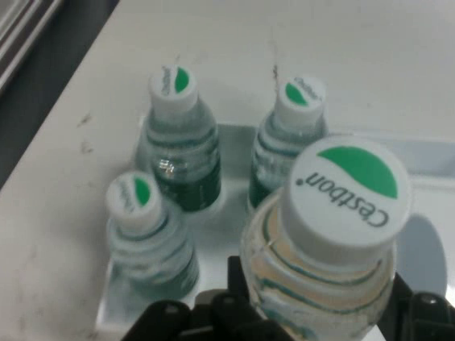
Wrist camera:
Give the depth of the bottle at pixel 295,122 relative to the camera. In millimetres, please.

323 millimetres

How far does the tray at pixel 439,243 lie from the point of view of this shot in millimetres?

389 millimetres

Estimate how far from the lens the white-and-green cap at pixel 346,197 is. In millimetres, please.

121 millimetres

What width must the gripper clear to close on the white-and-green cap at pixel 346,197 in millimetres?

30 millimetres

